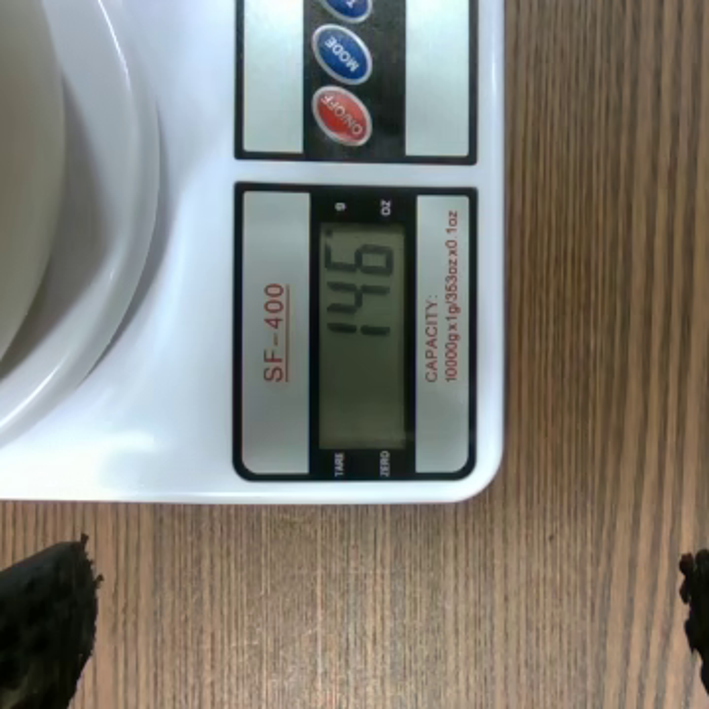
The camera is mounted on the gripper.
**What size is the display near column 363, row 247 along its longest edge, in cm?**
The estimate for the length of the display near column 363, row 247 is 5.1 centimeters.

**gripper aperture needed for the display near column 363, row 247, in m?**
The physical width of the display near column 363, row 247 comes out to 0.019 meters.

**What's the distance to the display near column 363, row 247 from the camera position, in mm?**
The range from the camera to the display near column 363, row 247 is 147 millimeters.

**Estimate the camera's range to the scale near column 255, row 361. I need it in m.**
Looking through the camera, the scale near column 255, row 361 is about 0.146 meters away.

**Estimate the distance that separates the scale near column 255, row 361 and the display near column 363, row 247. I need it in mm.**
A straight line from the scale near column 255, row 361 to the display near column 363, row 247 would be 36 millimeters long.

